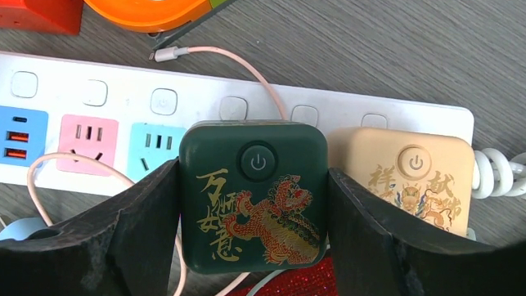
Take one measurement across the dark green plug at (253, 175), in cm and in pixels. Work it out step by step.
Actual size ≈ 5.6 cm
Edge pixels: (252, 121), (256, 271)
Size in pixels = √((256 - 252)² + (271 - 121)²) = 150 px
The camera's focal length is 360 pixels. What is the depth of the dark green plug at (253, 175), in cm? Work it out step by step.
Distance from the camera = focal length × actual size / size in pixels = 360 × 5.6 / 150 = 13.4 cm
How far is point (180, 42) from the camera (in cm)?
24.0
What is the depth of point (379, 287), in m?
0.08
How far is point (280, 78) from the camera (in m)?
0.24
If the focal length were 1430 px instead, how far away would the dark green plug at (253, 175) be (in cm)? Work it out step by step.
Distance from the camera = focal length × actual size / size in pixels = 1430 × 5.6 / 150 = 53.4 cm
